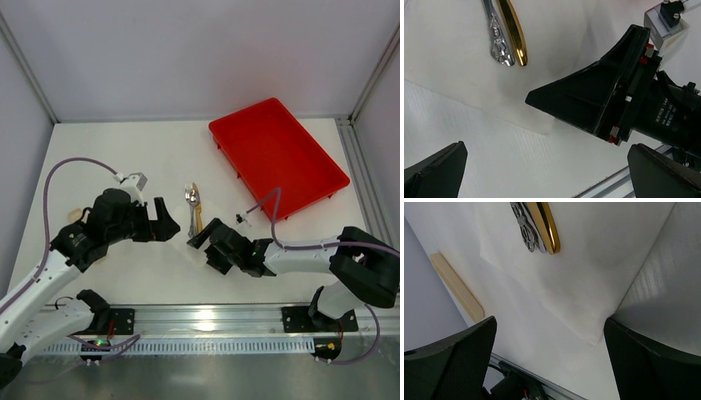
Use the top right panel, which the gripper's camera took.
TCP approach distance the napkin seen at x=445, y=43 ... 16.6 cm
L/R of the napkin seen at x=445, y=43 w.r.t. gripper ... left
